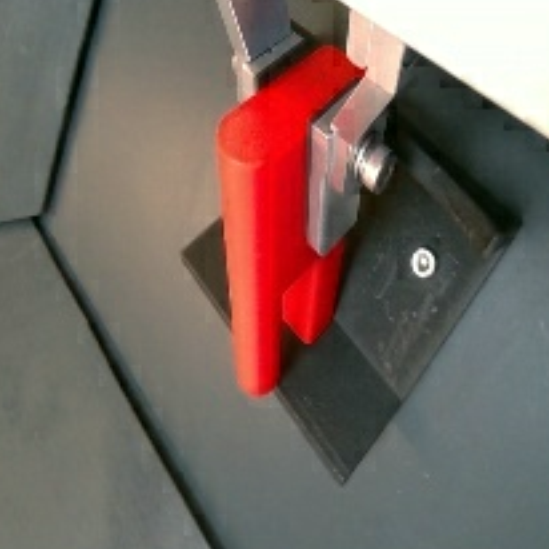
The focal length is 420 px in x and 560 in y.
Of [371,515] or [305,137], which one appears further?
[371,515]

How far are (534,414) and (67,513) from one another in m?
0.281

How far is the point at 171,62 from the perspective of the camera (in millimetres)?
266

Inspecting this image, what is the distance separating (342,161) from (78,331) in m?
0.282

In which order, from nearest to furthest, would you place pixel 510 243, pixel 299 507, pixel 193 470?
pixel 510 243
pixel 299 507
pixel 193 470

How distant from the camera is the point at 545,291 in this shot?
161mm

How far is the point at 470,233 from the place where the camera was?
11.1 cm

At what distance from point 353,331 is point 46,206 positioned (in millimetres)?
295

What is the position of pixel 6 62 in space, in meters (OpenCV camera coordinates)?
(-0.199, -0.118, 0.311)

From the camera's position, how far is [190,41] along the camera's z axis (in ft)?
0.839

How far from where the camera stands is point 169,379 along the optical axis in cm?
29.1

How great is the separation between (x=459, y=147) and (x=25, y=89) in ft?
1.022

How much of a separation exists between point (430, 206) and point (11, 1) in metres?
0.303

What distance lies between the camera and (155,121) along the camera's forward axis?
27.9 centimetres

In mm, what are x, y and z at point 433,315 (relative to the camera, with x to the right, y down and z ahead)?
(69, 14, 180)

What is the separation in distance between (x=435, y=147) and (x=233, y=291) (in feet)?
0.332

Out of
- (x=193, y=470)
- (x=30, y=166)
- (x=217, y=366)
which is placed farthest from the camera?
(x=30, y=166)

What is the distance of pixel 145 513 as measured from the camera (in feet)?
0.909

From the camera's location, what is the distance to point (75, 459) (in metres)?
0.292

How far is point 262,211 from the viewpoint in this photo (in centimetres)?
12.1

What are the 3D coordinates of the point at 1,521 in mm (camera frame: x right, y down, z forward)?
(-184, 125, 280)

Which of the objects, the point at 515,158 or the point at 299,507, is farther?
the point at 299,507

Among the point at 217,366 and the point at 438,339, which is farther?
the point at 217,366
